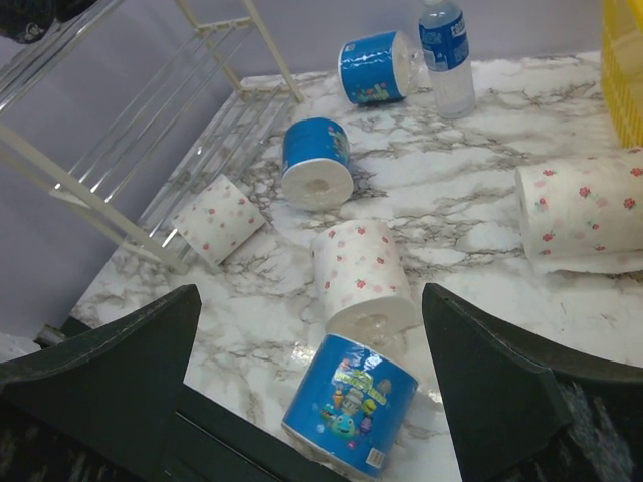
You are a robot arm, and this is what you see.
Measured only along the gripper's pointing direction, how far away from the fingertips is the white red-dotted paper towel roll at column 581, row 205 (m)? Number only. 0.194
How far must I translate sideways so my jaws align with the white red-dotted paper towel roll at column 581, row 205 (m)? Number only. Use signs: + is right. +0.262
